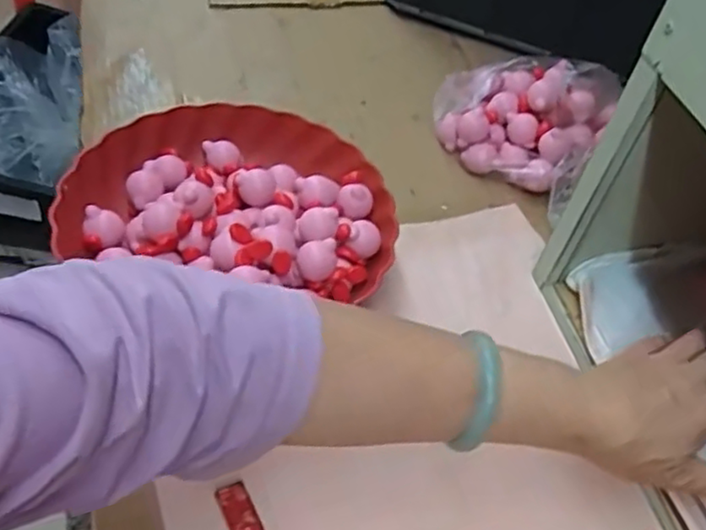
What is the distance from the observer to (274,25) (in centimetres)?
77.0

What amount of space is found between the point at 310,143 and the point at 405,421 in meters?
0.303

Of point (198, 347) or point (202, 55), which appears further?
point (202, 55)

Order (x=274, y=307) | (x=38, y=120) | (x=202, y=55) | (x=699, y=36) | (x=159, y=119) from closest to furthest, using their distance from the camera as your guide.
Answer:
(x=274, y=307) < (x=699, y=36) < (x=159, y=119) < (x=202, y=55) < (x=38, y=120)

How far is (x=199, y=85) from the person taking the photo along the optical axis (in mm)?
714

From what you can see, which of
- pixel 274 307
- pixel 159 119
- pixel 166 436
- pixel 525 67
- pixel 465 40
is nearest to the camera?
pixel 166 436

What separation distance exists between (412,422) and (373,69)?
482 millimetres

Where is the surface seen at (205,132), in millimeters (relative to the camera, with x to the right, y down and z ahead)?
(-126, -113, 573)

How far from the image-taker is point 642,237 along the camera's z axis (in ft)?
1.726

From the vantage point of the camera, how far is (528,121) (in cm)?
63.0

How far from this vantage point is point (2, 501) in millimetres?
238

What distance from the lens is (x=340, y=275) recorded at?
482mm

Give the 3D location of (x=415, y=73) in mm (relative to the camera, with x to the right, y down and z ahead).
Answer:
(67, -205, 711)

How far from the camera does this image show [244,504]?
39.6 cm

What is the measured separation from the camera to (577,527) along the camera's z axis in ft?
1.388

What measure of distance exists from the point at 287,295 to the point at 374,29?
1.799ft

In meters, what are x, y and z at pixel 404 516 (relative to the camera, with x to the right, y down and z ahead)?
(0.031, 0.153, 0.407)

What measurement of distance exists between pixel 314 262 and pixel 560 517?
235 millimetres

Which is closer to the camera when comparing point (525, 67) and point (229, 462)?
point (229, 462)

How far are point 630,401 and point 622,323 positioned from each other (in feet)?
0.483

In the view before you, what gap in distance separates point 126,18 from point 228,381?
0.559 meters

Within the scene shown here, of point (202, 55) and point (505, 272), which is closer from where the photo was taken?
point (505, 272)

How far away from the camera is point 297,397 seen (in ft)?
1.037
